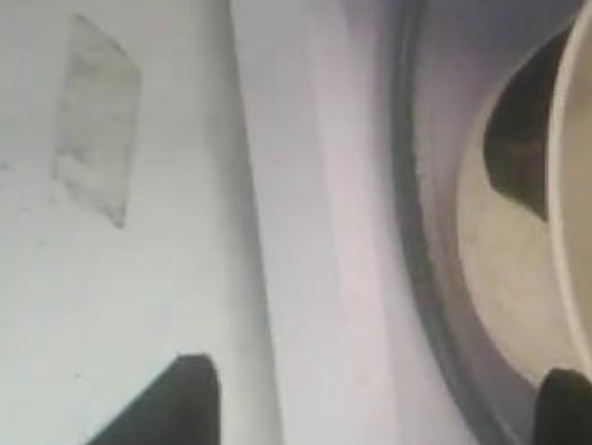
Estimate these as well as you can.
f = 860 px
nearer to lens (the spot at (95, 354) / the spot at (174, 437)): spot at (174, 437)
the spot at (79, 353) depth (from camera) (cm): 21.3
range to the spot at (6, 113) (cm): 21.5
